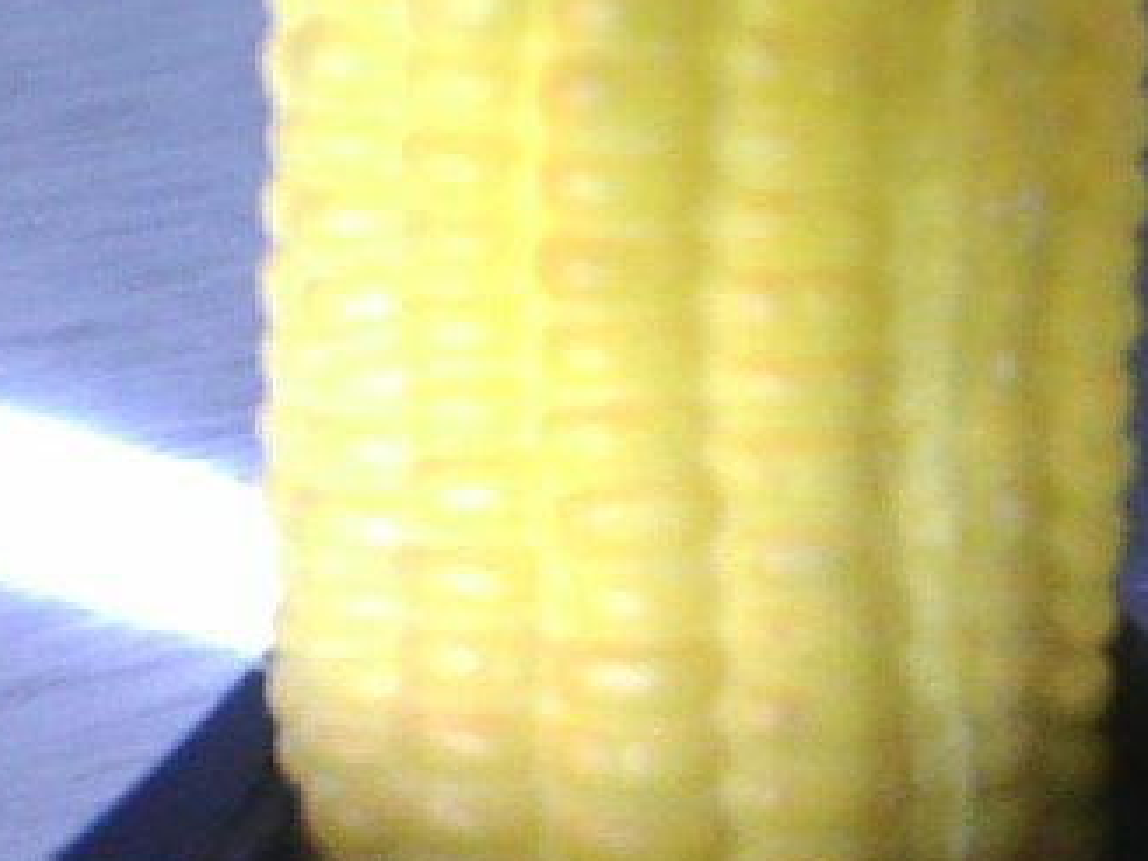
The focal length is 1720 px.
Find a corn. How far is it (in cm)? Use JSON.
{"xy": [708, 57], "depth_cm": 8.2}
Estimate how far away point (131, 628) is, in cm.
19.2
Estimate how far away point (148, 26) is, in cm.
19.2
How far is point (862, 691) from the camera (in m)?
0.083
